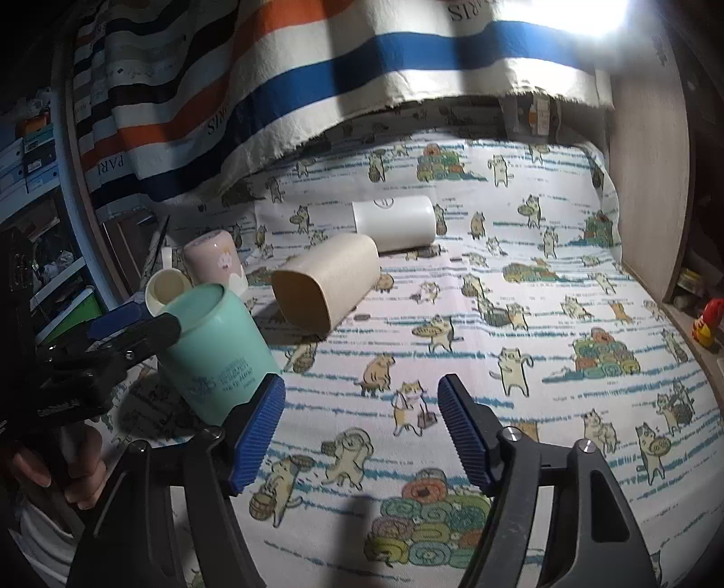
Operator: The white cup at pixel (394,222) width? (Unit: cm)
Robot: 7.6 cm.
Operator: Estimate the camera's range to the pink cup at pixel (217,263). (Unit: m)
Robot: 0.335 m.
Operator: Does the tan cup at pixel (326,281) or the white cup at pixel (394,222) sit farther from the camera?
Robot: The white cup.
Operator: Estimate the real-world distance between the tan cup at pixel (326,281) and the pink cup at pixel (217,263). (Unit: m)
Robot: 0.194 m.
